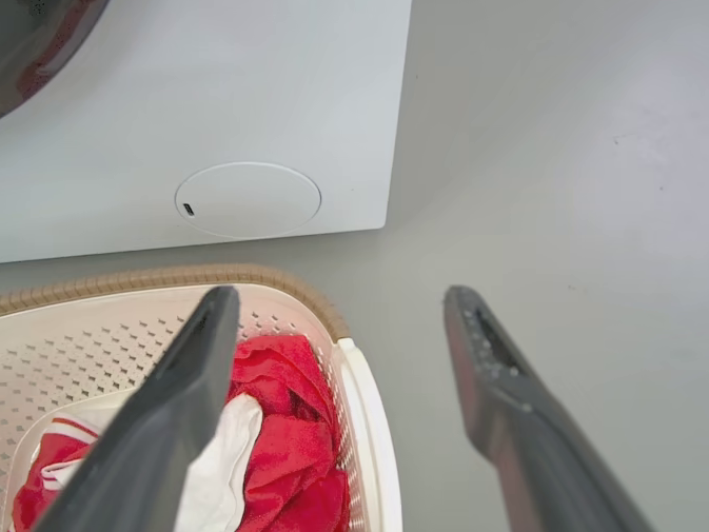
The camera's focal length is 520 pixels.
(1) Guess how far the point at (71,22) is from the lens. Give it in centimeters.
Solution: Close to 19.1 cm.
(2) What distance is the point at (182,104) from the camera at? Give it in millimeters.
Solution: 313 mm from the camera.
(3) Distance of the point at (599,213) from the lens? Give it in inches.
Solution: Its depth is about 20.6 in.
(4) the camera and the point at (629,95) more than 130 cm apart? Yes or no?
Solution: no
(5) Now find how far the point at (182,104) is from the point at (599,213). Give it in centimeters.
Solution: It's about 41.1 cm.
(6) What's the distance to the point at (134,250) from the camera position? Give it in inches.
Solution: Looks like 18.2 in.
